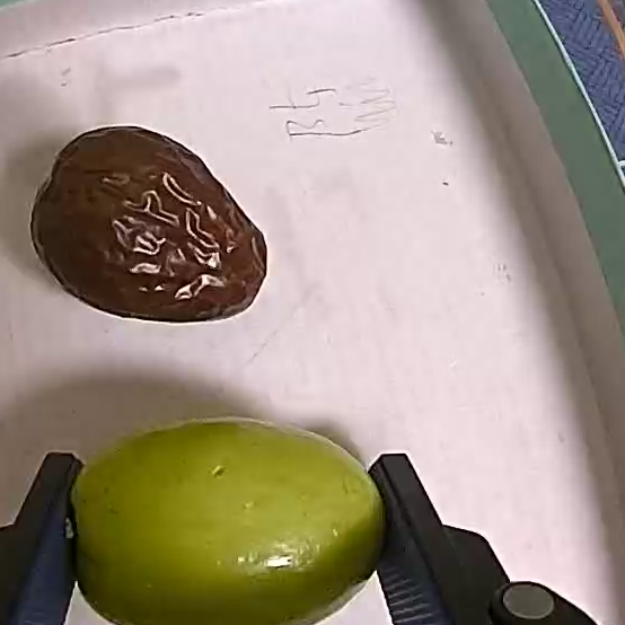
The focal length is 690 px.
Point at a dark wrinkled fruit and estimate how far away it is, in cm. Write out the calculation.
Pixel: (151, 241)
Endpoints: (46, 180), (260, 287)
Span in the image = sqrt((260 - 46)**2 + (287 - 180)**2) = 239 px
Actual span ~ 4.5 cm
Distance = focal length * actual span / span in the image = 690 * 4.5 / 239 = 13.0 cm
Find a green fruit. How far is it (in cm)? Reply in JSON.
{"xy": [230, 563], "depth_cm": 9.2}
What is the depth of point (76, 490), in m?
0.105
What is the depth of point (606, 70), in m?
0.159
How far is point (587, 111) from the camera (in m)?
0.124
